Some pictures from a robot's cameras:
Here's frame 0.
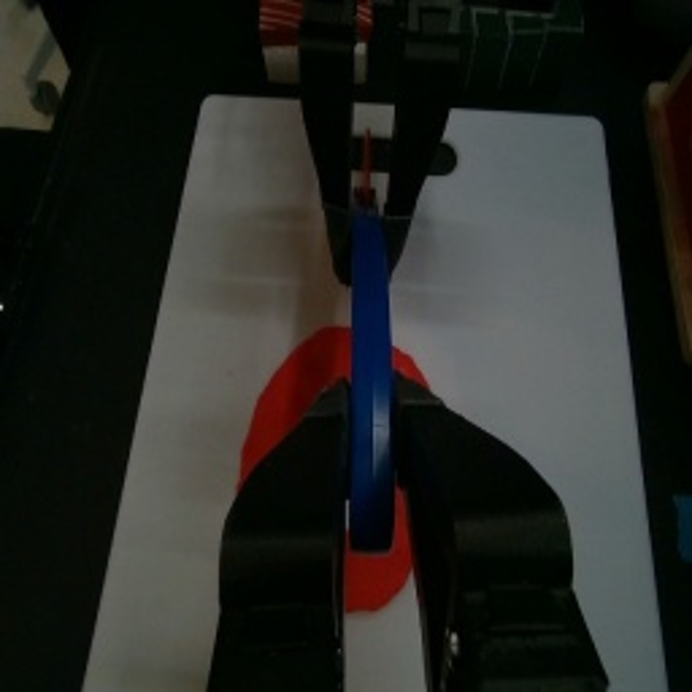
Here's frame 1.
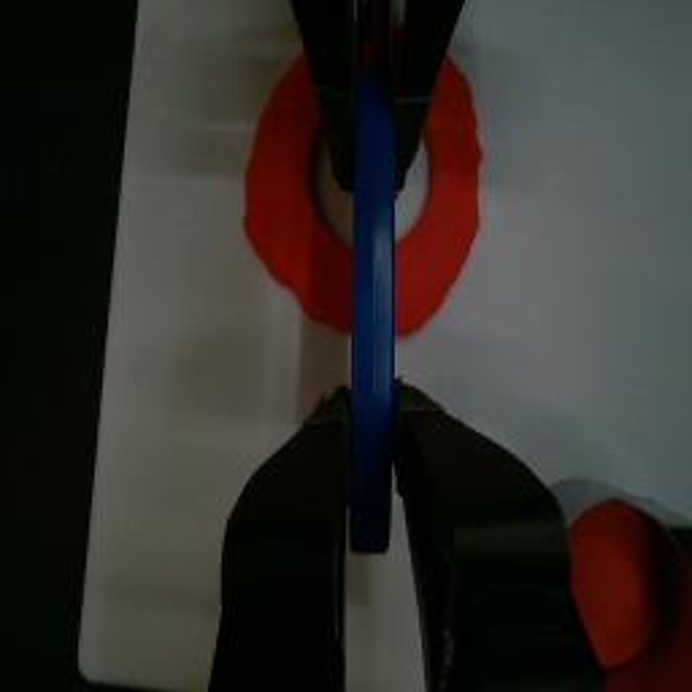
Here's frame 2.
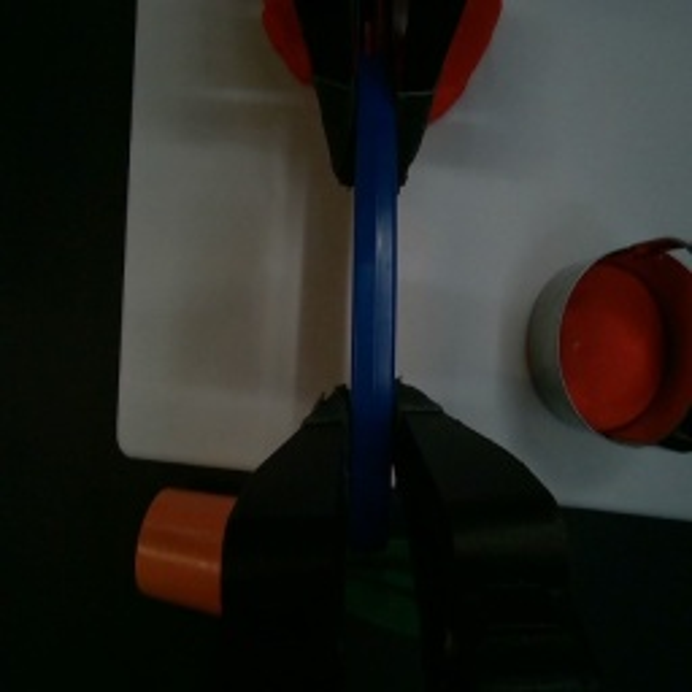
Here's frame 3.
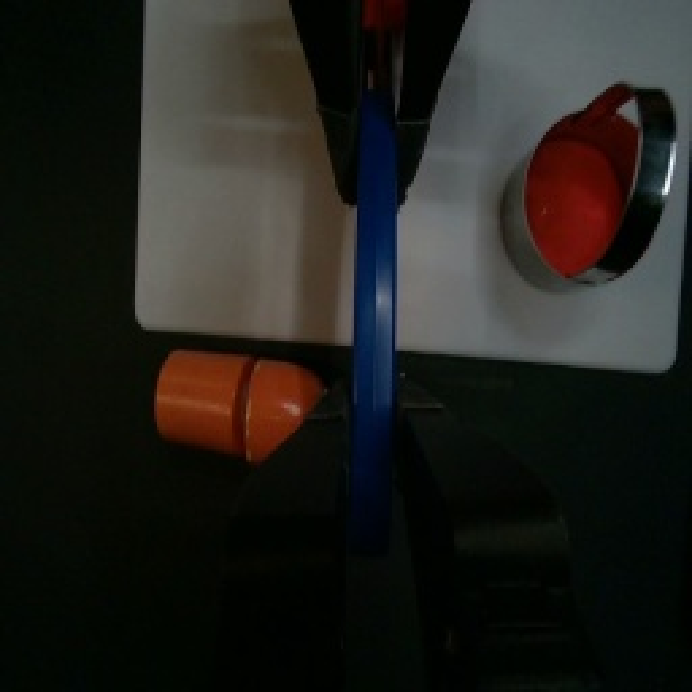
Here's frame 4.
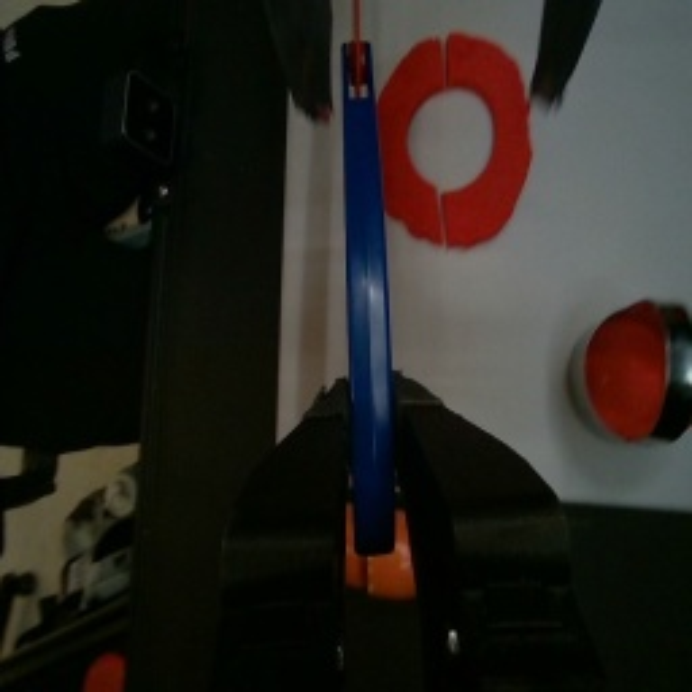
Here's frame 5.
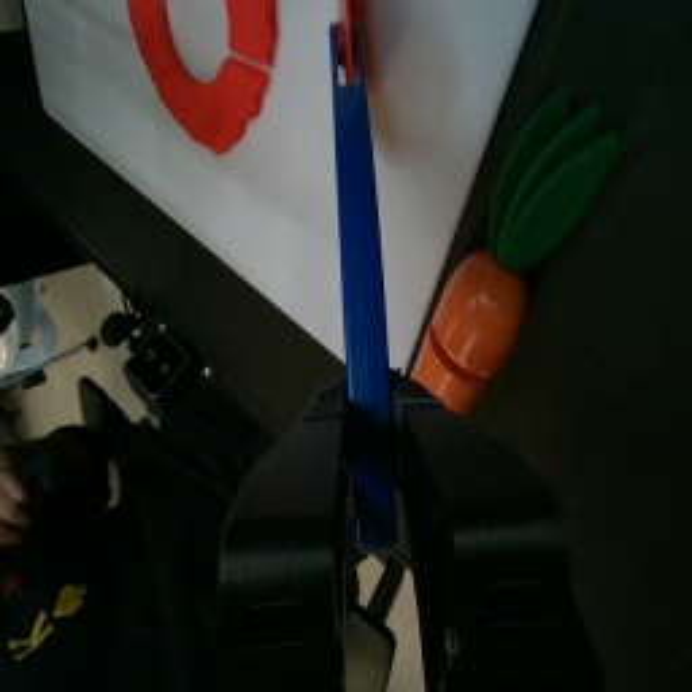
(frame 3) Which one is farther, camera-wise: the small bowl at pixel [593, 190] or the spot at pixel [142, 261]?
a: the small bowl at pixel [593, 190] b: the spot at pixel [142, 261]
b
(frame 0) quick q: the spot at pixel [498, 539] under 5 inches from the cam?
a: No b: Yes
b
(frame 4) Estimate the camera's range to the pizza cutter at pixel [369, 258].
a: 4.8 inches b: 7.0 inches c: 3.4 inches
a
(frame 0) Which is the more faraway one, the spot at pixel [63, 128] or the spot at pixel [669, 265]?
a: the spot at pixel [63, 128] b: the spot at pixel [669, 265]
a
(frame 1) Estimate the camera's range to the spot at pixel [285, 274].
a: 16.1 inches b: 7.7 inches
b
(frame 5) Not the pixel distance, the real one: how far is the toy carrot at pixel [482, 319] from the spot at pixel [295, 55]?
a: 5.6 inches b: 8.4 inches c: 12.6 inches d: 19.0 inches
a
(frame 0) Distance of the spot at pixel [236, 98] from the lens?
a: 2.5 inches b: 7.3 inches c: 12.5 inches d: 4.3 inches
c
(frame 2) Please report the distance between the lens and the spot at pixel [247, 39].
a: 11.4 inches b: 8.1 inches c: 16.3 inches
b
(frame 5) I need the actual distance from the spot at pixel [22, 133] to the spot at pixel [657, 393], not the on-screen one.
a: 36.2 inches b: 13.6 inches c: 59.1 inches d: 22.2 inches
d
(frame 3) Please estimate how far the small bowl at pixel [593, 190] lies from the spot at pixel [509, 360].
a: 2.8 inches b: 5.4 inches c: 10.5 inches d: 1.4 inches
a
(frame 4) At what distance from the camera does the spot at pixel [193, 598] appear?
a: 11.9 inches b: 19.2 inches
a
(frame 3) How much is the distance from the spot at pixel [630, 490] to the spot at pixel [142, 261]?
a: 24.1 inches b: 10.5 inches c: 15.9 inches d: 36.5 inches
b
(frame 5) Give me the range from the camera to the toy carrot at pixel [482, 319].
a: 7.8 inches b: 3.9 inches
a
